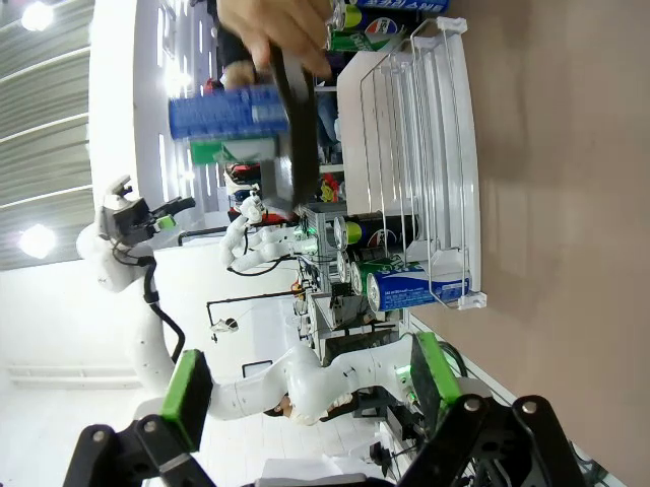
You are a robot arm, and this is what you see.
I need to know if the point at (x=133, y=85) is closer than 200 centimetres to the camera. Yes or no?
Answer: no
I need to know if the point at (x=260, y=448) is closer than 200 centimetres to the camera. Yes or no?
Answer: no
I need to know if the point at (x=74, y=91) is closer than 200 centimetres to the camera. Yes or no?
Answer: no
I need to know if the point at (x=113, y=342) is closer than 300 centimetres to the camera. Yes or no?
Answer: no
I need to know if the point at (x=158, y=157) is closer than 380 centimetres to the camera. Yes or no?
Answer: no
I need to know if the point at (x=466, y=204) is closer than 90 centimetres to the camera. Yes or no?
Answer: yes
